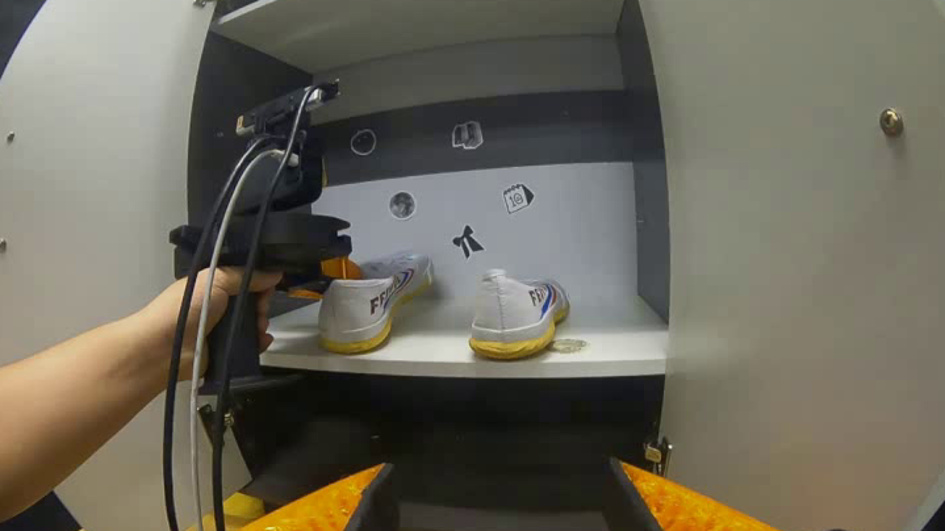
What's the actual width across the shoe seen at (523, 302)? Use inches. Leave out the unit. 2.6
Tell me the distance from the camera to the shoe seen at (523, 302). Use inches. Leave out the unit. 13.1
